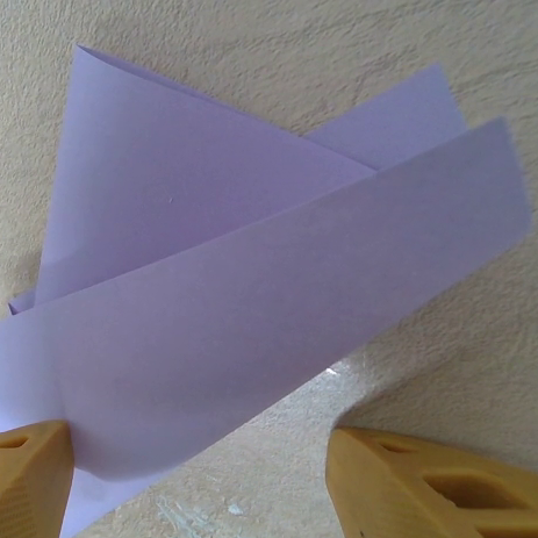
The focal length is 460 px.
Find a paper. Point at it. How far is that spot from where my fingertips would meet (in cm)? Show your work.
Where the fingertips would meet: pixel (207, 441), depth ~ 9.4 cm
Paper: pixel (226, 252), depth ~ 7.9 cm
Forward = object depth - fingertip depth = 7.9 - 9.4 = -1.5 cm
Right of the fingertips ~ 0.3 cm
Down from the fingertips ~ -3.8 cm
Distance = sqrt(forward**2 + right**2 + down**2) = sqrt((-1.5)**2 + 0.3**2 + (-3.8)**2) = 4.1 cm
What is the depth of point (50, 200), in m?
0.094
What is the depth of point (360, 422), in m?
0.086
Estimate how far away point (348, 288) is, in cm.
7.4
